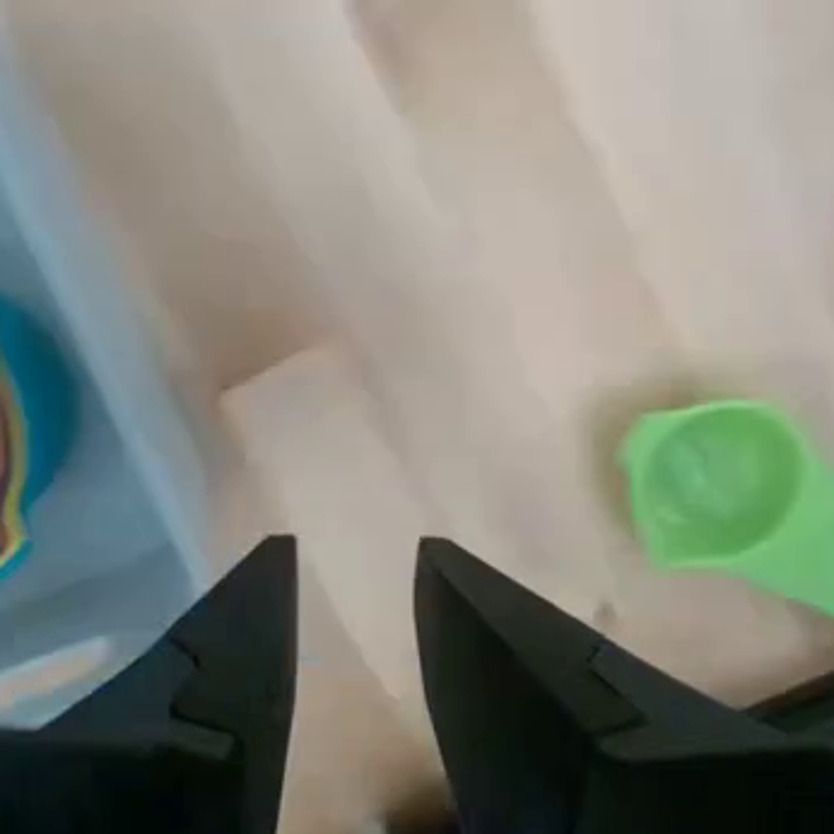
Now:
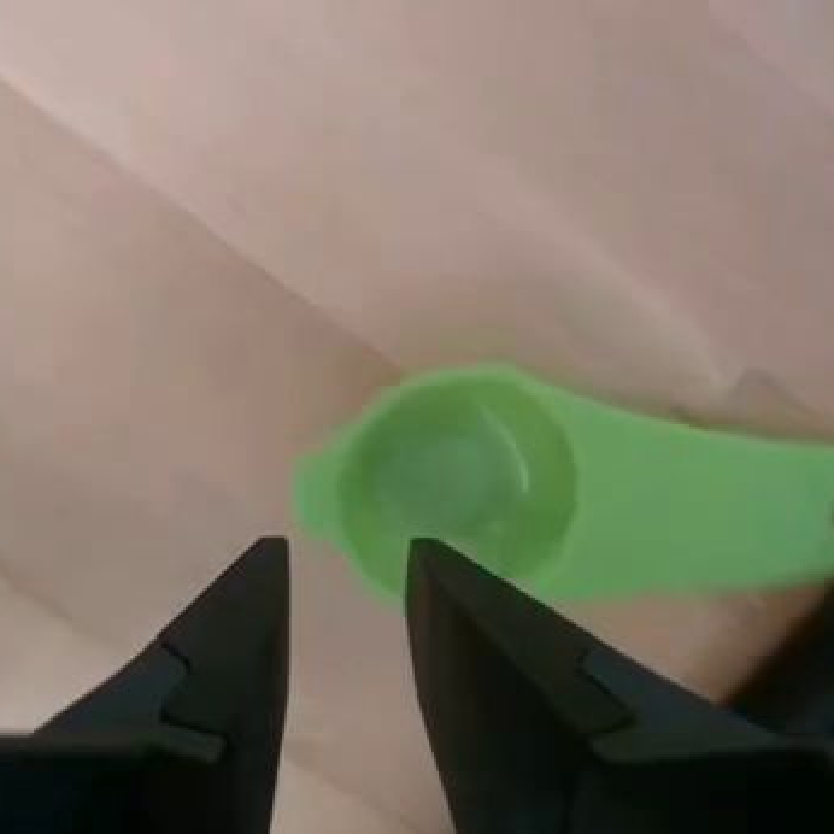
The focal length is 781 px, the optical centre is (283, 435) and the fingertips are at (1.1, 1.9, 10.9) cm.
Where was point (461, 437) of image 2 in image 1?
[749, 443]
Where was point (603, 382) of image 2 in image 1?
[827, 448]
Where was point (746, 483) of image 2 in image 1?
out of view
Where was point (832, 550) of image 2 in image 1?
out of view
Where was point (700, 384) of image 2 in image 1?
out of view
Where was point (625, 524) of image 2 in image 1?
[799, 548]
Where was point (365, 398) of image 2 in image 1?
[693, 402]
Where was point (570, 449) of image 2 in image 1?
[797, 482]
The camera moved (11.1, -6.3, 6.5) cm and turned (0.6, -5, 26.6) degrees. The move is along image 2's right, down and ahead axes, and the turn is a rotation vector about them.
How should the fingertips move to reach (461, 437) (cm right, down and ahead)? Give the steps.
Match in image 1: (749, 443)
Lens distortion: small
Without the rotation = (749, 443) rotated by (-0.6, 5, -26.6) degrees = (796, 214)
Shift in x = 796 - 461 = 335 px
Pixels from centre = 796 - 283 = 513 px
Depth = (focal length * move right - pixels from centre * move ahead) / shift = (781 * 11.1 - 513 * 6.5) / 335 = (8669.1 - 3334.5) / 335 = 5334.6 / 335 = 15.9 cm
Right of the camera = (x - centre x) * depth / focal length = (461 - 283) * 15.9 / 781 = 3.6 cm
Down from the camera = (y - centre y) * depth / focal length = (437 - 435) * 15.9 / 781 = 0.0 cm
From the fingertips = (right, down, depth) - fingertips = (3.6, 0.0, 15.9) - (1.1, 1.9, 10.9) = (2.5, -1.9, 5.0) cm
Would closing now pinch that exact spot? no
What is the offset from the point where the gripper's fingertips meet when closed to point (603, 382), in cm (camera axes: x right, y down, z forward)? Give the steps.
Match in image 1: (827, 448)
Lens distortion: small
Without the rotation = (827, 448) rotated by (-0.6, 5, -26.6) degrees = (877, 180)
Shift in x = 877 - 603 = 274 px
Pixels from centre = 877 - 283 = 594 px
Depth = (focal length * move right - pixels from centre * move ahead) / shift = (781 * 11.1 - 594 * 6.5) / 274 = (8669.1 - 3861) / 274 = 4808.1 / 274 = 17.5 cm
Right of the camera = (x - centre x) * depth / focal length = (603 - 283) * 17.5 / 781 = 7.2 cm
Down from the camera = (y - centre y) * depth / focal length = (382 - 435) * 17.5 / 781 = -1.2 cm
From the fingertips = (right, down, depth) - fingertips = (7.2, -1.2, 17.5) - (1.1, 1.9, 10.9) = (6.1, -3.1, 6.6) cm
Would closing now pinch that exact spot? no
